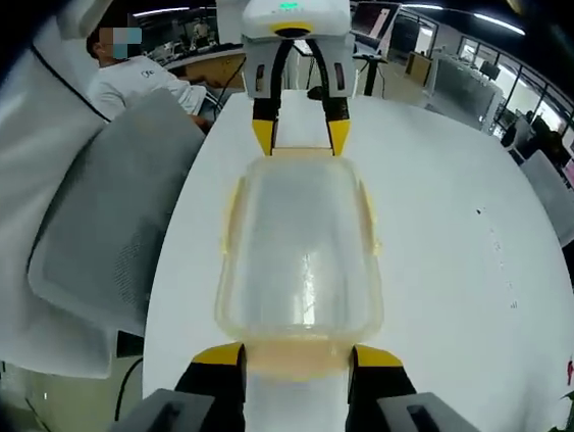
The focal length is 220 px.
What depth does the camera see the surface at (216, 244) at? About 281 mm.
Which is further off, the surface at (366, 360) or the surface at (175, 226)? That's the surface at (175, 226).
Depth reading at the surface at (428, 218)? Looks like 302 mm.
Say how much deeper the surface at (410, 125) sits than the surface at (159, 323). Approximately 281 mm.
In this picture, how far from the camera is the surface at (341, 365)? Maybe 94 mm.
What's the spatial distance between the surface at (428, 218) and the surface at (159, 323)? 430 mm or so.
